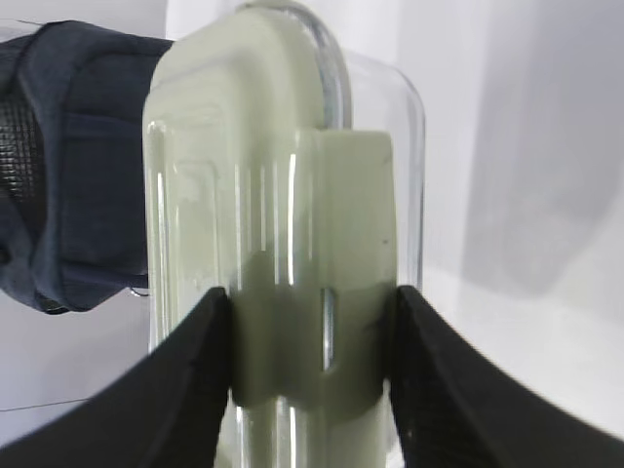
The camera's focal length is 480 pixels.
<question>Camera-to-spot at 173,93 range?</question>
<answer>5.6 inches.</answer>
<question>What's the distance to the spot at 562,167 from the camera position?</question>
<answer>6.8 inches.</answer>
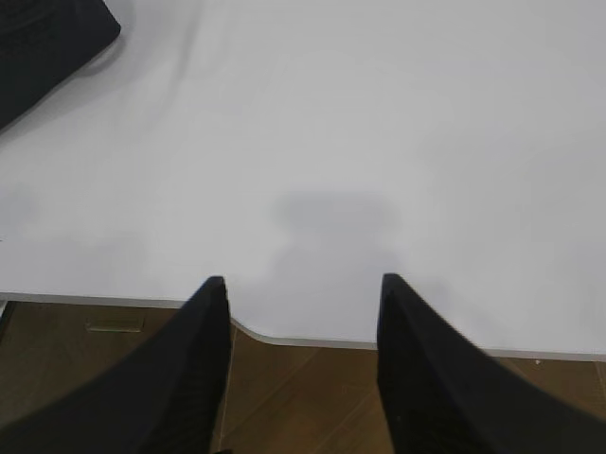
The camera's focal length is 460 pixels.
<question>Camera-to-spot at 180,117 range?</question>
<answer>18.3 inches.</answer>
<question>What's the distance to the spot at 390,14 from the camera position?</question>
<answer>22.2 inches.</answer>
